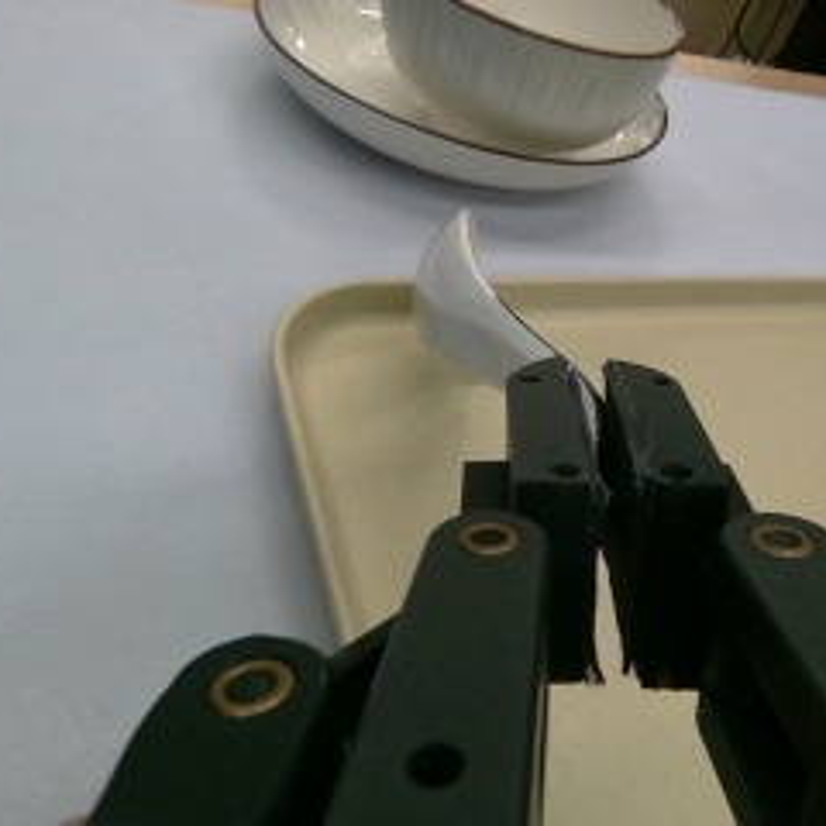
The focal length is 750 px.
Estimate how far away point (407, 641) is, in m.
0.060
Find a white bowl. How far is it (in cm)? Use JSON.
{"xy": [531, 70], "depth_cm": 24.6}
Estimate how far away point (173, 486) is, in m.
0.171
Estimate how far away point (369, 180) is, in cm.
28.5
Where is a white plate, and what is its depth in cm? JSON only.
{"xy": [328, 39], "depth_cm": 32.9}
